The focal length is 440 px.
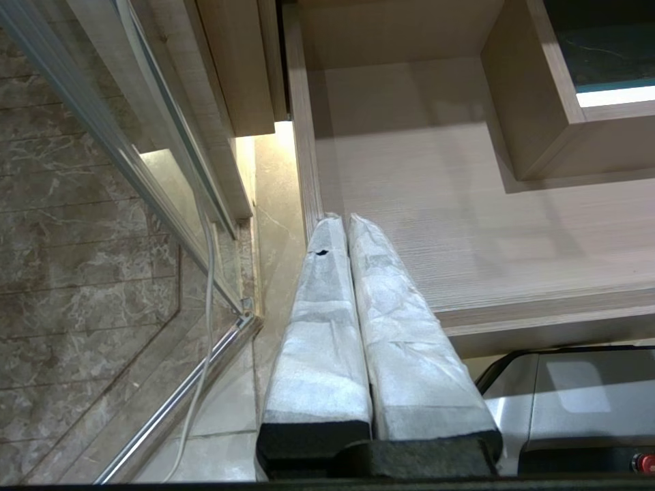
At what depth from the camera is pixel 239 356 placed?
2.264 feet

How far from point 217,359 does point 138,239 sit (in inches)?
10.07

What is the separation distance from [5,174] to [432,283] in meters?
0.777

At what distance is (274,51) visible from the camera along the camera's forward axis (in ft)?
1.585

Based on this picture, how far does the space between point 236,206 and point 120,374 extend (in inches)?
12.20

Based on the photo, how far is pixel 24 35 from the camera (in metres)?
0.177

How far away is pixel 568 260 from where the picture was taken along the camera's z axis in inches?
19.88

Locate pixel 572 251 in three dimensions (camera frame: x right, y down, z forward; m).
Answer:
(0.273, 0.007, 0.509)

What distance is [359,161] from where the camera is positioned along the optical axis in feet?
1.774

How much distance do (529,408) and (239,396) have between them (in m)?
0.404

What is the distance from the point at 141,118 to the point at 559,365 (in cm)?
46.8

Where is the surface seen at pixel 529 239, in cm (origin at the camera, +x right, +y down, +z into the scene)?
(22.7, -0.7, 51.2)

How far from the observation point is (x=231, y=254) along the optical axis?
2.350 ft

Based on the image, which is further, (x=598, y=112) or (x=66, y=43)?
(x=598, y=112)

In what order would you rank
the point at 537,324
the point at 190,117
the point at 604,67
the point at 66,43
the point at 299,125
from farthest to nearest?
the point at 604,67 > the point at 190,117 > the point at 299,125 > the point at 537,324 > the point at 66,43

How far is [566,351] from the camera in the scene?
1.589ft

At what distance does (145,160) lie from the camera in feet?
0.979

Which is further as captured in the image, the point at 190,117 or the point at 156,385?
the point at 156,385

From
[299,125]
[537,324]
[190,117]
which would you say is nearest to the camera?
[537,324]

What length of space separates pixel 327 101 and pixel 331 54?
5.8cm

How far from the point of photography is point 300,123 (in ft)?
1.369

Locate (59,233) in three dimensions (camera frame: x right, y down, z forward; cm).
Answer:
(-46.6, -2.1, 73.5)

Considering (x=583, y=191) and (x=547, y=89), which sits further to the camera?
(x=583, y=191)
